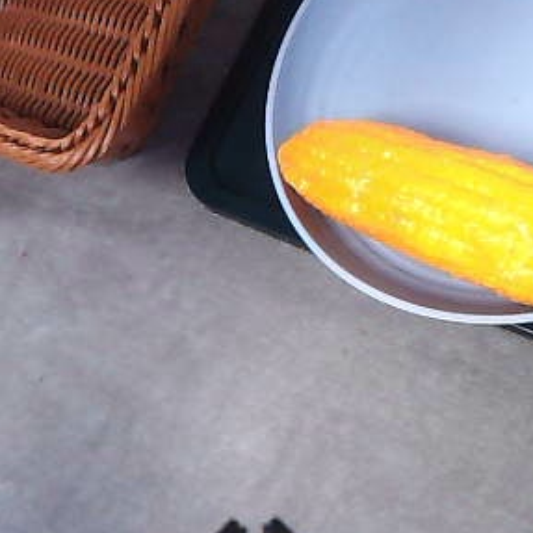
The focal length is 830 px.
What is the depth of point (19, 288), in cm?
42.3
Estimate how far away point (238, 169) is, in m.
0.387
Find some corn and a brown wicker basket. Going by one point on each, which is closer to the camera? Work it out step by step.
Corn: pixel (519, 229), depth ≈ 27.9 cm
Brown wicker basket: pixel (32, 47), depth ≈ 45.1 cm
Depths: 27.9 < 45.1
Closer to the camera: corn
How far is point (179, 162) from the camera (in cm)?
40.6
